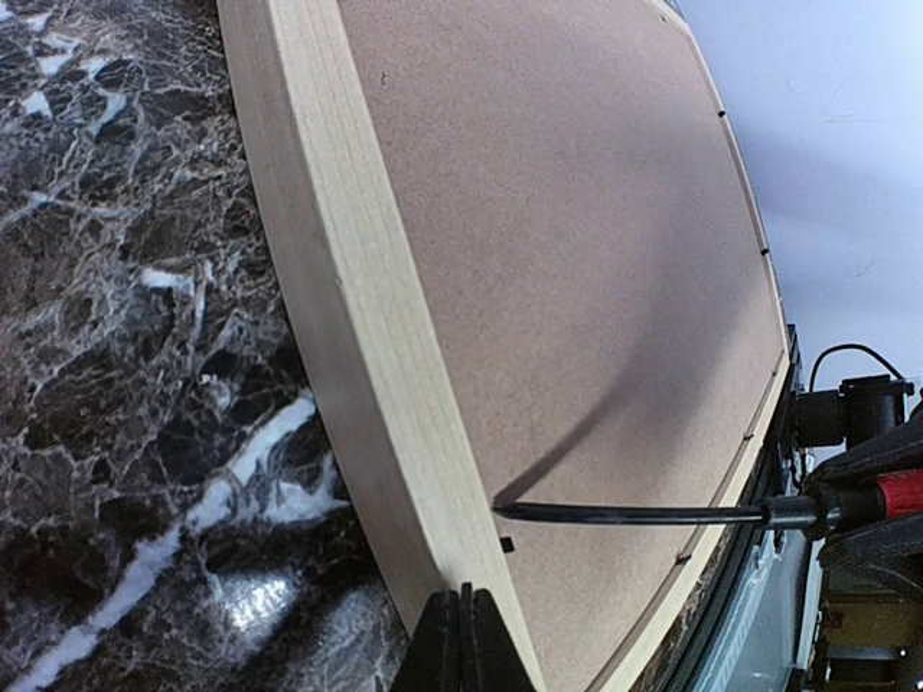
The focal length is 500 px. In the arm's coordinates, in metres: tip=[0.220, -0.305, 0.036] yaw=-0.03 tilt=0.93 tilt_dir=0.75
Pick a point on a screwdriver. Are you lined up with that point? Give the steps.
Screwdriver: at (828, 508)
Where the gripper would land if it went straight down: (400, 588)
Offset right in the image: about 0.074 m
Offset up in the image: about 0.011 m
Image right, in the arm's axes = (cos(yaw), sin(yaw)) = (cos(-0.03), sin(-0.03)) = (1.000, -0.030)
Image up, in the arm's axes = (-sin(yaw), cos(yaw)) = (0.030, 1.000)
Move = offset right * image right + offset up * image up = 0.074 * (1.000, -0.030) + 0.011 * (0.030, 1.000) = (0.074, 0.009) m
New position = tip + move = (0.220, -0.305) + (0.074, 0.009) = (0.294, -0.296) m
Length of the move = sqrt(0.074^2 + 0.009^2) = 0.075 m
Lined up (within 0.02 m)? 0.075 >= 0.02, so no
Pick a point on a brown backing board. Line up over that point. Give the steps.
Brown backing board: at (584, 238)
Where the gripper would land if it went straight down: (400, 588)
Offset right in the image: about 0.067 m
Offset up in the image: about 0.101 m
Image right, in the arm's axes = (cos(yaw), sin(yaw)) = (cos(-0.03), sin(-0.03)) = (1.000, -0.030)
Image up, in the arm's axes = (-sin(yaw), cos(yaw)) = (0.030, 1.000)
Move = offset right * image right + offset up * image up = 0.067 * (1.000, -0.030) + 0.101 * (0.030, 1.000) = (0.070, 0.099) m
New position = tip + move = (0.220, -0.305) + (0.070, 0.099) = (0.290, -0.206) m
Length of the move = sqrt(0.070^2 + 0.099^2) = 0.121 m
Lined up before the move (within 0.02 m)? 0.121 >= 0.02, so no
